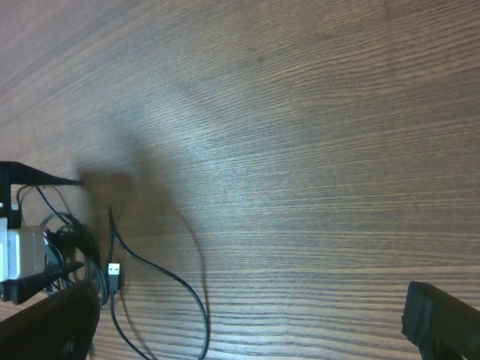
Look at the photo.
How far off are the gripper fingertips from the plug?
Around 0.316 m
